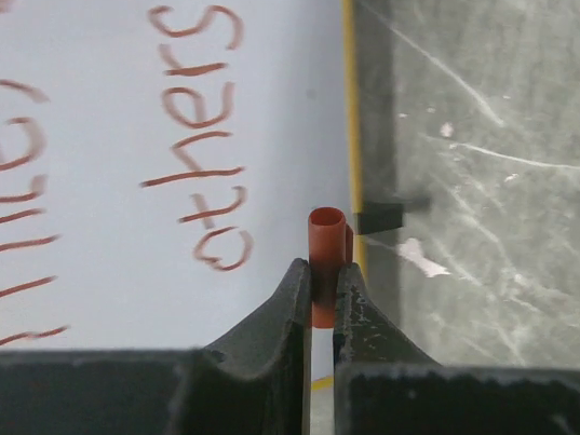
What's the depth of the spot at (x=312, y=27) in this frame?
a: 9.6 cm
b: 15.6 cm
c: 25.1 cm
c

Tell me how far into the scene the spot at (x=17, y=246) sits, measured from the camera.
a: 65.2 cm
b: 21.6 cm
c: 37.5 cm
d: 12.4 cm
b

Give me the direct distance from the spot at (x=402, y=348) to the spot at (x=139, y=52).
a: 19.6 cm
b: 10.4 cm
a

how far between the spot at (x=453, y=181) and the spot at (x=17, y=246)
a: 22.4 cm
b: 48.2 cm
a

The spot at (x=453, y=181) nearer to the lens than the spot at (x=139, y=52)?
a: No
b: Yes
a

